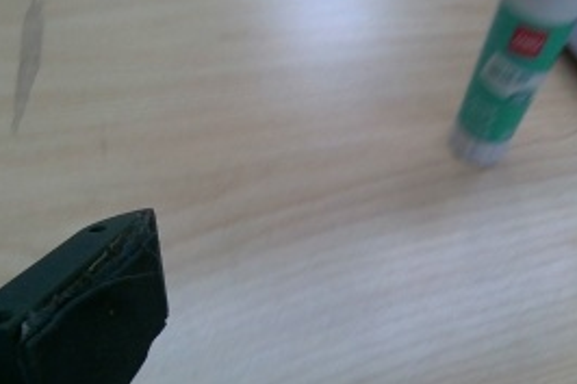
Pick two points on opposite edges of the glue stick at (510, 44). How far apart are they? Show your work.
Actual size ~ 2.3 cm
Edges: (489, 32), (549, 66)
Size in the image = sqrt((549 - 489)**2 + (66 - 32)**2) = 69 px
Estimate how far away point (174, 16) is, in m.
0.234
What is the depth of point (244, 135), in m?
0.198
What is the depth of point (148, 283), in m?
0.077
